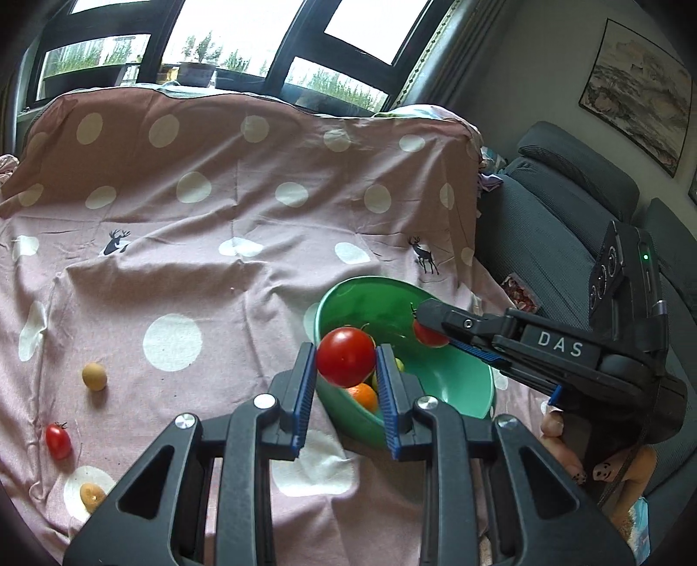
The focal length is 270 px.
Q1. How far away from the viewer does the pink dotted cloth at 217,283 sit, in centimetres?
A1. about 29.2 centimetres

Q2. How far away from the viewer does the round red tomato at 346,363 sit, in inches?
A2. about 4.5 inches

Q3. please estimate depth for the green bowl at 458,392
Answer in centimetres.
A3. about 28.9 centimetres

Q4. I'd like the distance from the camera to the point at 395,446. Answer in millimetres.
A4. about 68 millimetres

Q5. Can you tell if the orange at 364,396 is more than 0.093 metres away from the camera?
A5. yep

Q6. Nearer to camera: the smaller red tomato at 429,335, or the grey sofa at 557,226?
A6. the smaller red tomato

